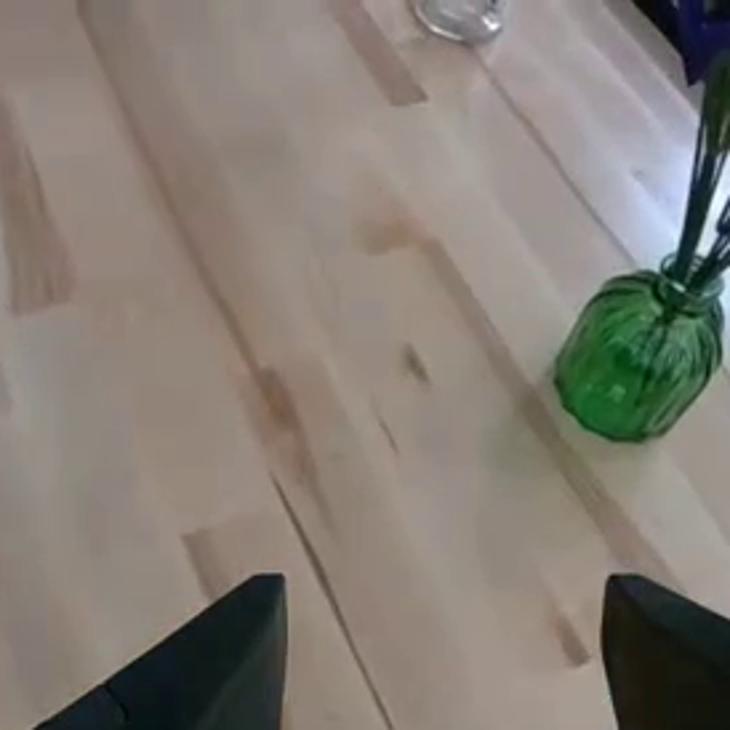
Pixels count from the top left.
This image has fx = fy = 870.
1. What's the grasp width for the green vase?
Roughly 3 inches
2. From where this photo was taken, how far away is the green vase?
Roughly 14 inches
